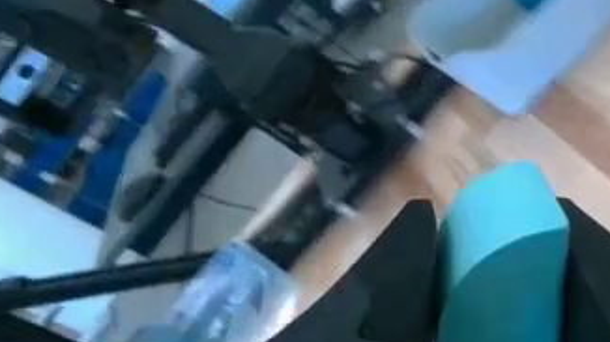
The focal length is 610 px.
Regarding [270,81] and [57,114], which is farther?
[270,81]

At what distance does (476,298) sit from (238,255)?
0.532 m

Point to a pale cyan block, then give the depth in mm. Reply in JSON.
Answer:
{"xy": [504, 288], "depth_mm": 79}

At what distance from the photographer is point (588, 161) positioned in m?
0.381

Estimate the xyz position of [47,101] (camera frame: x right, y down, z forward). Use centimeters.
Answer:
(-10.1, -2.8, 26.2)

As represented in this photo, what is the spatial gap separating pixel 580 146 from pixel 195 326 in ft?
1.417

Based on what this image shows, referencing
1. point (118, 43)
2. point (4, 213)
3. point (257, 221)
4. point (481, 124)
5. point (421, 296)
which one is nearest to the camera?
point (421, 296)

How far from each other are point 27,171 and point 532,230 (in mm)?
4963

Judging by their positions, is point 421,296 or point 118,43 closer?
point 421,296

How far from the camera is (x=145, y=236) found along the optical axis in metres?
1.084

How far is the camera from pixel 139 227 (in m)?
1.079

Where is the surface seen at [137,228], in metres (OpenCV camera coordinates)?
(-0.270, 0.093, 1.079)

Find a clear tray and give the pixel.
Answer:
(558, 21)

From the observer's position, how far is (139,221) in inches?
42.45

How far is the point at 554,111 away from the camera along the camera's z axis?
1.436ft

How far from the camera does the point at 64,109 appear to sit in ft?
0.870

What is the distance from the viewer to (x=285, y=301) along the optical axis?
0.590 metres

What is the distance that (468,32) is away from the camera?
549 millimetres

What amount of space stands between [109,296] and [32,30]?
1.568 feet
